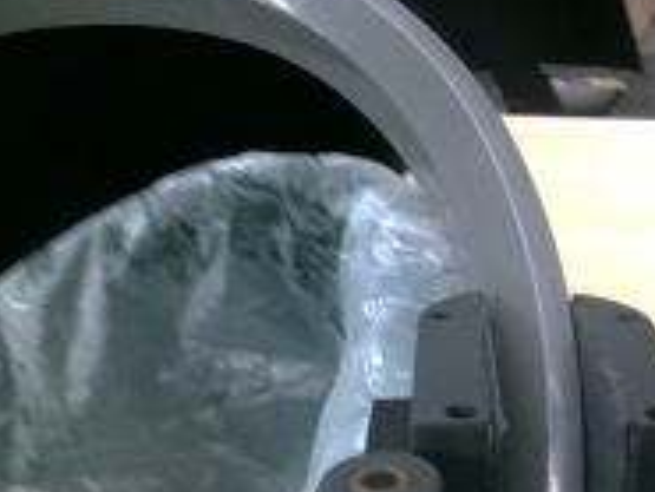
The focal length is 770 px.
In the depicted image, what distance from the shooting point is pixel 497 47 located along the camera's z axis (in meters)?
1.80

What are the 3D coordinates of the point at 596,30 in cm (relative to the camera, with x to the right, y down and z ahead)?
(56.8, -45.7, 158.7)

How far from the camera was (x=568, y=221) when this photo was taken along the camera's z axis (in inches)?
21.68

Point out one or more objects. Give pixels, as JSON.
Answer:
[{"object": "grey ring", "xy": [490, 221]}, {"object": "bag", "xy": [65, 401]}]

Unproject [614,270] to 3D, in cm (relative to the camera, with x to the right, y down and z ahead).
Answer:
(19.0, 1.6, 48.6)

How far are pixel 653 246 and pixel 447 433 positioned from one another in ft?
1.49

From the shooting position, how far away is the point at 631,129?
0.59 m

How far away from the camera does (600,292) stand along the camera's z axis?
48.2 cm

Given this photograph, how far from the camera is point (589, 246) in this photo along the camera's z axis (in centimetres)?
52.0

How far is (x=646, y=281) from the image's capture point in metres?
0.47

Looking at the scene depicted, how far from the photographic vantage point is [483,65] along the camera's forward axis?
6.103 ft

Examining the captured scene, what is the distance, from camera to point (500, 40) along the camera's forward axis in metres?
1.77
